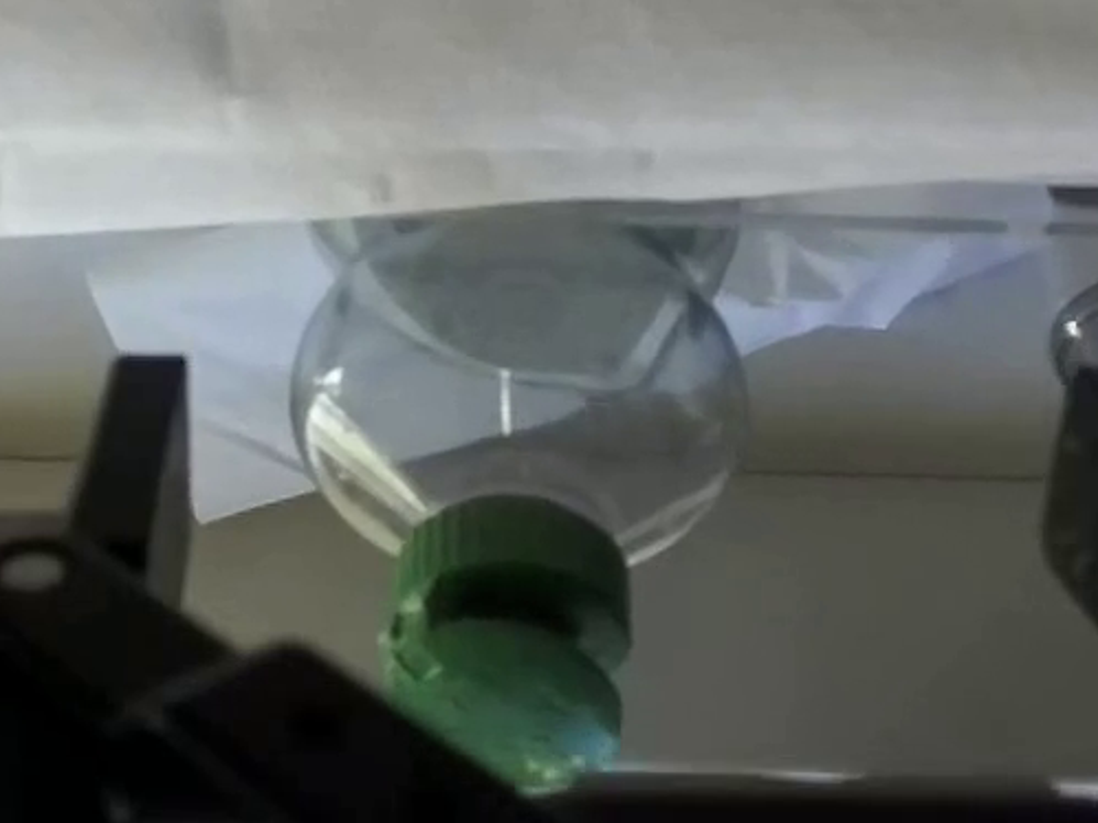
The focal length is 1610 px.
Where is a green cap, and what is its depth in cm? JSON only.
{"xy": [504, 643], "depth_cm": 18.9}
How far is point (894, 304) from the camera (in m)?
0.385
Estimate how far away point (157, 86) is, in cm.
19.0
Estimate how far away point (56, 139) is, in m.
0.198
